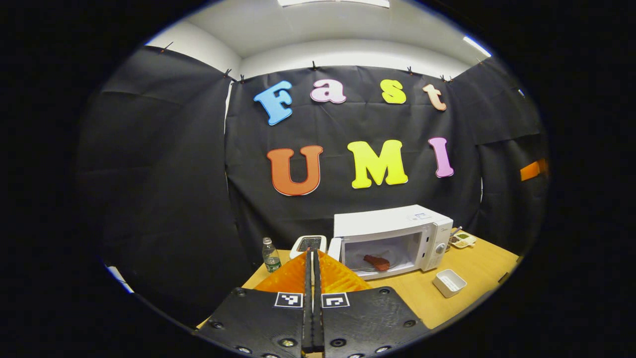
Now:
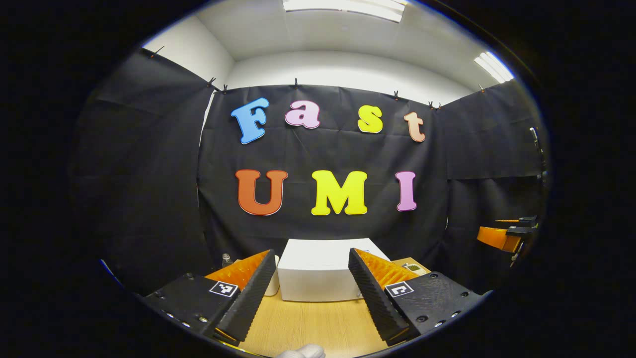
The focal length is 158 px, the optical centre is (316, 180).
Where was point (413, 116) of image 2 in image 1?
[431, 88]
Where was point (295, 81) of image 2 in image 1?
[312, 64]
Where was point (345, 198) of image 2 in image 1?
[384, 168]
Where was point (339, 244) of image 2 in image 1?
[393, 212]
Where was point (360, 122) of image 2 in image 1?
[384, 94]
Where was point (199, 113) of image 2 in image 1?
[220, 101]
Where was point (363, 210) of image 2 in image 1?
[404, 178]
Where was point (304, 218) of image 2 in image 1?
[345, 193]
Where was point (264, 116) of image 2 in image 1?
[289, 97]
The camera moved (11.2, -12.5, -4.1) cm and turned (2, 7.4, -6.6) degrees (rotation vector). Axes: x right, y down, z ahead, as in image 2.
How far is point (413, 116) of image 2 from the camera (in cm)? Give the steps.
Match in image 1: (431, 88)
Lens distortion: too large to triangulate
Depth by eye ≈ 94.6 cm
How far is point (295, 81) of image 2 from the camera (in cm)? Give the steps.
Match in image 1: (312, 64)
Lens distortion: too large to triangulate
Depth by eye ≈ 91.8 cm
